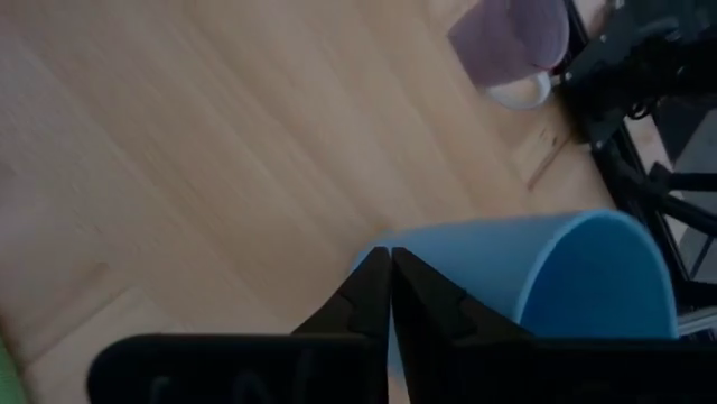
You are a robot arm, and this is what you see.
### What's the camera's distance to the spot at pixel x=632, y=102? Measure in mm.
roughly 451 mm

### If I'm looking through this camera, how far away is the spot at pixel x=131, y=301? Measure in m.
roughly 0.250 m

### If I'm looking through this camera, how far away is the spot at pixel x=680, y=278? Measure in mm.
roughly 567 mm

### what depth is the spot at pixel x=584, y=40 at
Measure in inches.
roughly 19.1 in

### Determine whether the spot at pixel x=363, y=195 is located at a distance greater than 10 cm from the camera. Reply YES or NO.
YES

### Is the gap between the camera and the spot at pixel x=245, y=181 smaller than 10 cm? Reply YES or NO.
NO

